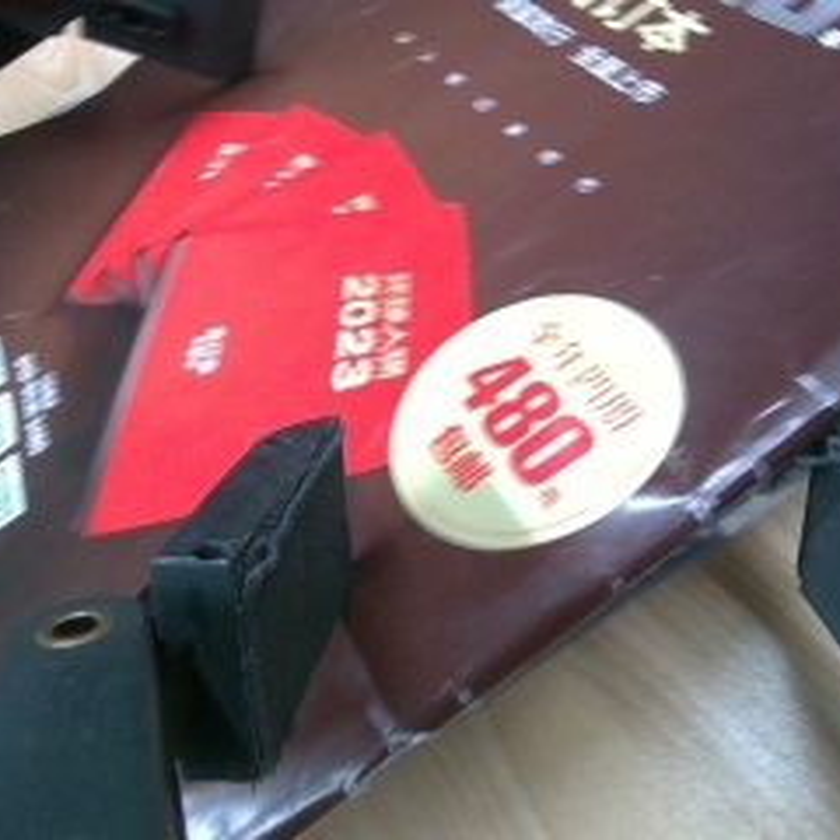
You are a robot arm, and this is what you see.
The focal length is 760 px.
The breadth of the round cream sticker is about five centimetres.
